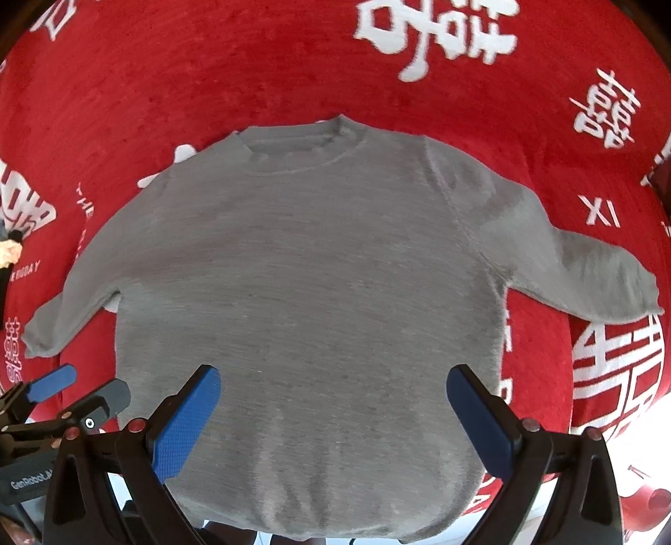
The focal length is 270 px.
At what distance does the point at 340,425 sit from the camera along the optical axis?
7.79 inches

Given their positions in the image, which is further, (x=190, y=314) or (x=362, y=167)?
(x=362, y=167)

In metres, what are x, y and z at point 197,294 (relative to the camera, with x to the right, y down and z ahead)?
(-0.135, 0.020, 0.238)

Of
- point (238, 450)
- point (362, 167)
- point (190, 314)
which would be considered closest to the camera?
point (238, 450)

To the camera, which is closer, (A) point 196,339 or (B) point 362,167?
(A) point 196,339

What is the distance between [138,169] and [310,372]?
388 mm

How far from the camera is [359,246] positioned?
247mm

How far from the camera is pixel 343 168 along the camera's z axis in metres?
0.281

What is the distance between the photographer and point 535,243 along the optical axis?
24.8 centimetres

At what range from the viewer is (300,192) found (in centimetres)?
27.3

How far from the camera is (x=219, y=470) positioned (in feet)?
0.608

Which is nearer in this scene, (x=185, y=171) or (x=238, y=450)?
(x=238, y=450)

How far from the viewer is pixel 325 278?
0.782 ft

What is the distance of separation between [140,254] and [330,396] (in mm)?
270

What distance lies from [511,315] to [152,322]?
1.205 feet

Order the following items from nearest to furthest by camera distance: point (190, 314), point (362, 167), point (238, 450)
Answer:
point (238, 450), point (190, 314), point (362, 167)

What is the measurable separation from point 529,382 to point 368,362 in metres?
0.174

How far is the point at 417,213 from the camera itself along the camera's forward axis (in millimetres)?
256

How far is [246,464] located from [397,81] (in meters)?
0.422

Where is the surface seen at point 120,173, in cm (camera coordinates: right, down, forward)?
(-34.2, -16.6, 30.6)

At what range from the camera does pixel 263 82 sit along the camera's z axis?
0.237 m

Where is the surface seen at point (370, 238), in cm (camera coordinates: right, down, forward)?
(3.3, -3.2, 25.0)

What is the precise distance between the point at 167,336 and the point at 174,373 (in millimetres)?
38
